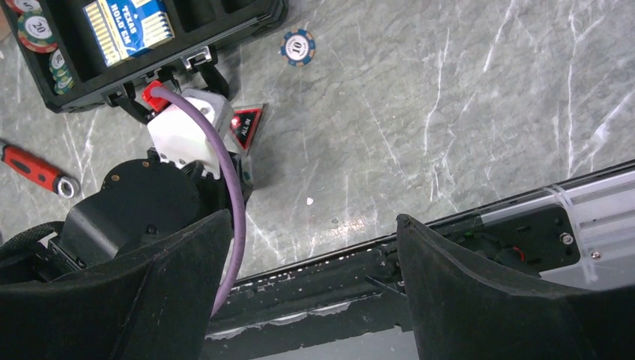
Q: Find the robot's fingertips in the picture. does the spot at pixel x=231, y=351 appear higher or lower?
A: lower
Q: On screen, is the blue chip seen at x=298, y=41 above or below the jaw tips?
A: above
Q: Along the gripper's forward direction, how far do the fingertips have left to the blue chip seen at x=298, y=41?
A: roughly 27.3 centimetres
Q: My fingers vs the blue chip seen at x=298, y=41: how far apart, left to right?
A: 2.4 centimetres left
